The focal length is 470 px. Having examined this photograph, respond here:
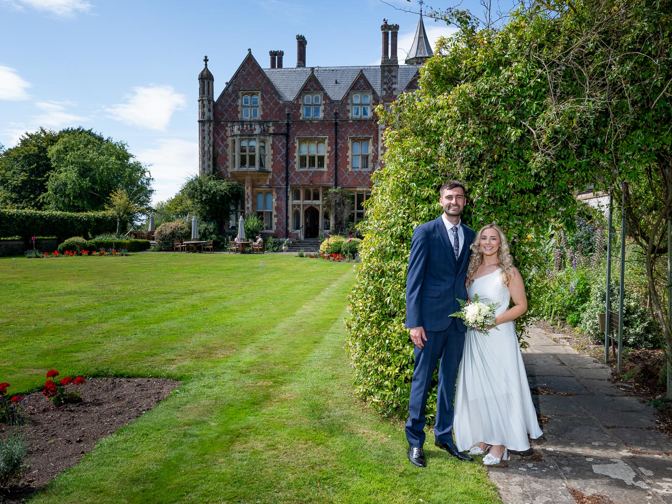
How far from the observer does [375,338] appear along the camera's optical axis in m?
4.59

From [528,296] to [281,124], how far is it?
28.0 m

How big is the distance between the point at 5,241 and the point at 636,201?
26154 millimetres

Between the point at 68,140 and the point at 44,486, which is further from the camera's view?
the point at 68,140

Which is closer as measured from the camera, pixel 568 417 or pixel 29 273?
pixel 568 417

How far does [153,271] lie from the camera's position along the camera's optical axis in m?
15.8

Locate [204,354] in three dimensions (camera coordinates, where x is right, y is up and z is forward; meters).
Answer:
(-1.82, -1.42, 6.52)

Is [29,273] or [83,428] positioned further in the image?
[29,273]

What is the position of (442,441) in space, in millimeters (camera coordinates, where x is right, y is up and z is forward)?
(865, -1525, 3732)

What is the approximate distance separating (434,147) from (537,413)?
2.84 m

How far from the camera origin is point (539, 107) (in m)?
3.82

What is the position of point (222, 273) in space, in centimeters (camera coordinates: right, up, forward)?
(-373, -72, 1538)

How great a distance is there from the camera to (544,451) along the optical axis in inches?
149

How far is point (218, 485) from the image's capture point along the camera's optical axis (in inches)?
129

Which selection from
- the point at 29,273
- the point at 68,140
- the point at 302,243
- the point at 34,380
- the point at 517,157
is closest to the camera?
the point at 517,157

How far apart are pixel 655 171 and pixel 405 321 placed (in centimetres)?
343

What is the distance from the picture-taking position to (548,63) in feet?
12.8

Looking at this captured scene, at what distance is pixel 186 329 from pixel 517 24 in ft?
21.4

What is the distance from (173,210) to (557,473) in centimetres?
4043

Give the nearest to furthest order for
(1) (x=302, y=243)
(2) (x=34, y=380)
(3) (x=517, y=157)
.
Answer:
1. (3) (x=517, y=157)
2. (2) (x=34, y=380)
3. (1) (x=302, y=243)

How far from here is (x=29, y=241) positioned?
79.4 ft

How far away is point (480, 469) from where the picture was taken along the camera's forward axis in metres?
3.51

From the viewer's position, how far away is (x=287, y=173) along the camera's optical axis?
30562 mm
